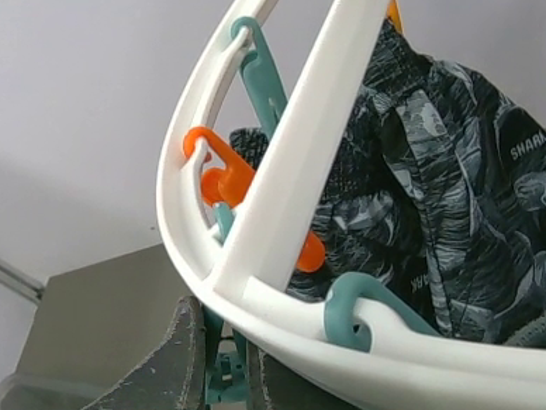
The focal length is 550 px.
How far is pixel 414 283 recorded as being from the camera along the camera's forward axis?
1.039ft

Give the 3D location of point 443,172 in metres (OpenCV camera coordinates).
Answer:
(0.083, -0.016, 0.274)

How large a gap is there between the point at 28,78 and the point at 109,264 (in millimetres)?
382

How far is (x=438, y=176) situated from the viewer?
10.79 inches

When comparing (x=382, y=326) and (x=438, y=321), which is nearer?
(x=382, y=326)

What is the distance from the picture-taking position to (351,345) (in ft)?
0.36

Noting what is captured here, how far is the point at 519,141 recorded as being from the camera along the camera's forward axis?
301 mm

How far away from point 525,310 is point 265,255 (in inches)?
8.86

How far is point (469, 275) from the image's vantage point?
0.961ft

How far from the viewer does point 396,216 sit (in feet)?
0.97

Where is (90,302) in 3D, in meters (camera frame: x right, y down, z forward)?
(-0.302, 0.161, 0.892)

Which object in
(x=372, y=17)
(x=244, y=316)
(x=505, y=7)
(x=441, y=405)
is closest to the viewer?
(x=441, y=405)

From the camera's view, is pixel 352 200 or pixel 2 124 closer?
pixel 352 200

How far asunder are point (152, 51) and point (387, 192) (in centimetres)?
39.6

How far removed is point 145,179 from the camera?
0.77 m

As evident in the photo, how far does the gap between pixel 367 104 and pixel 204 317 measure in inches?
6.95

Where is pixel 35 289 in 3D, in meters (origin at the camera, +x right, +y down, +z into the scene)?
(-0.452, 0.161, 1.020)

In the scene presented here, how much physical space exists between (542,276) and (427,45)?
331mm

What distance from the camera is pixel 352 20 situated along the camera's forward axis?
16.3 cm

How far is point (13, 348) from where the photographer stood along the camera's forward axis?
3.176 feet

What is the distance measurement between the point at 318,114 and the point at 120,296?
2.521 feet

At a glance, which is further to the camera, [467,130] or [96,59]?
[96,59]

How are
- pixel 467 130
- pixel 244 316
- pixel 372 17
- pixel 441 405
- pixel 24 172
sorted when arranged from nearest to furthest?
pixel 441 405
pixel 244 316
pixel 372 17
pixel 467 130
pixel 24 172
